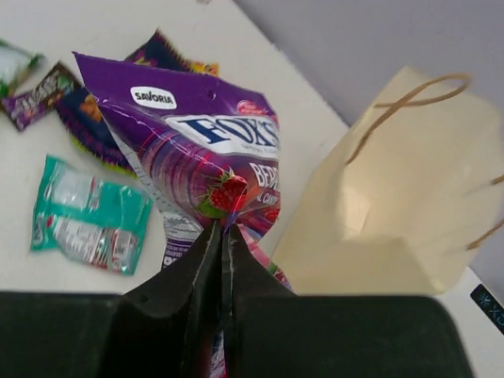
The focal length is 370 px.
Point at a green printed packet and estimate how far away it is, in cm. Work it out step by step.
Position in the image: (90, 218)
Edge pixels: (36, 201), (146, 230)
Apparent size = sqrt((146 - 36)**2 + (230 - 201)**2) = 114 px
Physical size ~ 15.3 cm
Distance = focal length * physical size / apparent size = 370 * 15.3 / 114 = 49.7 cm
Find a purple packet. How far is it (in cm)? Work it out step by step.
Position in the image: (25, 107)
Edge pixels: (9, 116), (71, 72)
Apparent size = sqrt((71 - 9)**2 + (116 - 72)**2) = 76 px
Physical size ~ 11.7 cm
Distance = focal length * physical size / apparent size = 370 * 11.7 / 76 = 57.0 cm
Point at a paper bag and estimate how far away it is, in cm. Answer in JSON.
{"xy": [398, 206], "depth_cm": 52.6}
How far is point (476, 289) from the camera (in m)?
0.593
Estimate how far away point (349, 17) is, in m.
0.563
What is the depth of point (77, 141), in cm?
54.4
